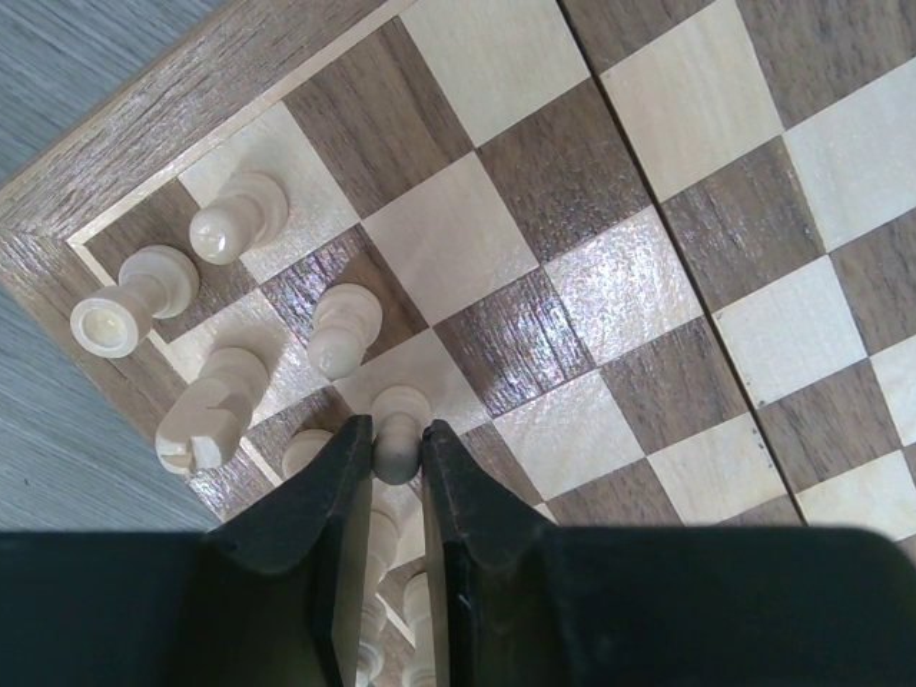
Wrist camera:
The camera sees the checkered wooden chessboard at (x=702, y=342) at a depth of 15.0 centimetres.
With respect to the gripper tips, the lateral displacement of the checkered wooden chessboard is 7.5 centimetres right.
